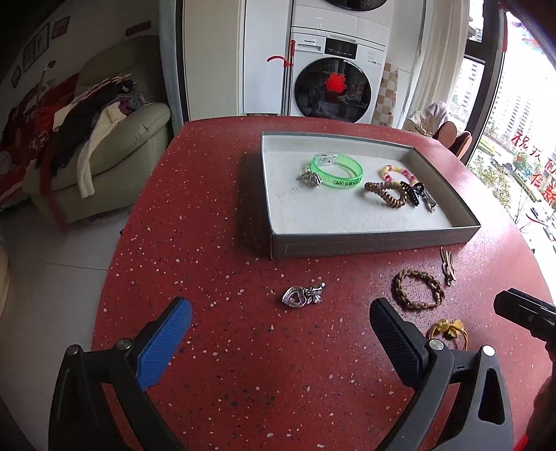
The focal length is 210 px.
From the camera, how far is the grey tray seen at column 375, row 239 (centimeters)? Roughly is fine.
19
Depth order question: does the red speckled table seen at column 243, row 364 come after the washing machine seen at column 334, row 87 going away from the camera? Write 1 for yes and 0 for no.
0
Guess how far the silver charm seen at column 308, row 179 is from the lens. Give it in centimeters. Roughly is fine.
27
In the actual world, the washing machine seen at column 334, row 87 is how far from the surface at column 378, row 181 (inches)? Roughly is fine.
45
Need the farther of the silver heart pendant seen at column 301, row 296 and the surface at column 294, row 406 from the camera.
silver heart pendant seen at column 301, row 296
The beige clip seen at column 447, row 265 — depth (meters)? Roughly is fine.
0.20
